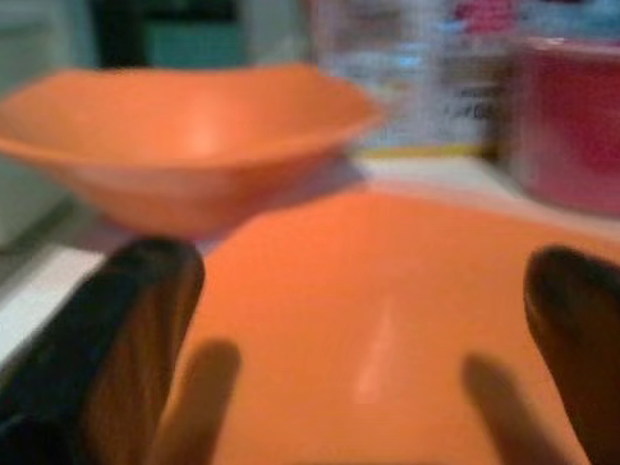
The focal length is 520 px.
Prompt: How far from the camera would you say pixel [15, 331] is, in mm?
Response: Around 180 mm.

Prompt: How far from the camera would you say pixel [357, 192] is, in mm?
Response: Around 244 mm.

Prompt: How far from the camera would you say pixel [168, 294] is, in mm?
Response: Around 85 mm.

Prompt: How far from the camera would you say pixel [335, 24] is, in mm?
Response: Around 318 mm.

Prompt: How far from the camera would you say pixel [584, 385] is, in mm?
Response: Around 81 mm.

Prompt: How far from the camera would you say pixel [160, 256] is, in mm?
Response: Around 88 mm.

